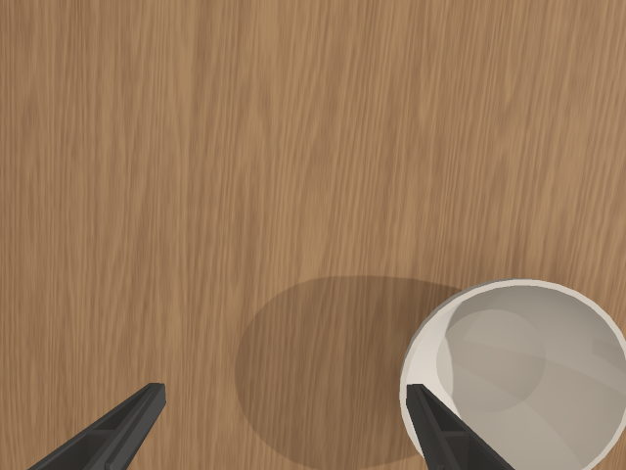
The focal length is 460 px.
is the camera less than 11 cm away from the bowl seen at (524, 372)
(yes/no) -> no
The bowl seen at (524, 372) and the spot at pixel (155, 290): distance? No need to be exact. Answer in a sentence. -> Going straight from the bowl seen at (524, 372) to the spot at pixel (155, 290) covers 23 cm.
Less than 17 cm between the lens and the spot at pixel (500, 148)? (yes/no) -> no
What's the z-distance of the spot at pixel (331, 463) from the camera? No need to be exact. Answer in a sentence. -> The spot at pixel (331, 463) has a depth from the camera of 29 cm.
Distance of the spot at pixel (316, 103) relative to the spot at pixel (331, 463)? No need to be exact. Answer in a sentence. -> The distance separating the spot at pixel (331, 463) and the spot at pixel (316, 103) is roughly 22 cm.
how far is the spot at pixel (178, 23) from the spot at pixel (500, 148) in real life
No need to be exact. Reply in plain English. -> Straight-line distance, the spot at pixel (500, 148) to the spot at pixel (178, 23): 19 cm.
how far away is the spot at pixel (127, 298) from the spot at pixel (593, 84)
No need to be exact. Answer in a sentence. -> The vector from the spot at pixel (593, 84) to the spot at pixel (127, 298) has a length of 29 cm.
